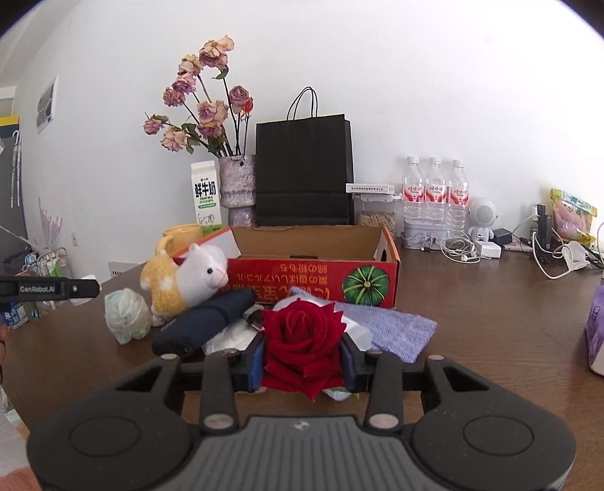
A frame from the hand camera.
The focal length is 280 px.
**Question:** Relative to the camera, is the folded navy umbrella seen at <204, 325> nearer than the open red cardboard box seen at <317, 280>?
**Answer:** Yes.

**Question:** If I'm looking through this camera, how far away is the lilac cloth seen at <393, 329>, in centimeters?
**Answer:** About 26.1 cm from the camera.

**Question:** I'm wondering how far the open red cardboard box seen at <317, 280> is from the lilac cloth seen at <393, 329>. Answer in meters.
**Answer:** 0.124 m

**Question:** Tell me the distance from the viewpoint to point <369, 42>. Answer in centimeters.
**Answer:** That's 59.4 cm.

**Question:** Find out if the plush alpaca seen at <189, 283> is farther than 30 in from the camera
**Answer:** No.

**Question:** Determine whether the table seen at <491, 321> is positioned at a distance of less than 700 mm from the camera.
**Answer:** Yes.

